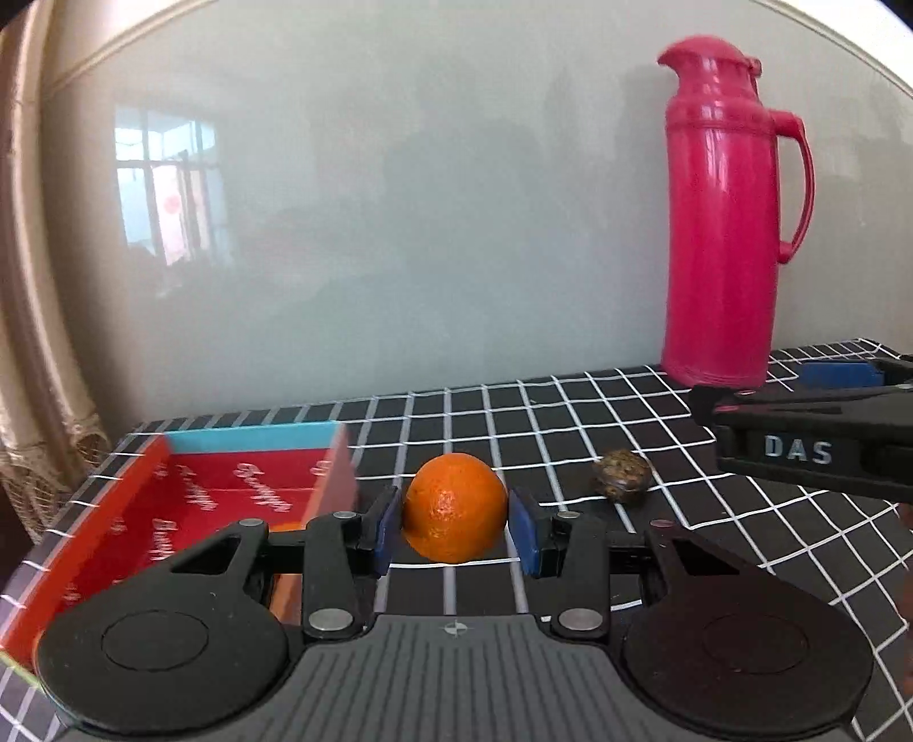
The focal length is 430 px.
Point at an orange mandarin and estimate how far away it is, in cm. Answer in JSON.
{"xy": [455, 514], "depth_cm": 13.2}
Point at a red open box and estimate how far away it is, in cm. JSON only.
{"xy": [189, 508], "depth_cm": 29.8}
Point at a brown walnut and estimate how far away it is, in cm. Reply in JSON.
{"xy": [621, 483], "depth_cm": 27.2}
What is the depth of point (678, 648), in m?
0.049
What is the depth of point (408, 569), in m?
0.246
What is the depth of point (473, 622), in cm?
6.1
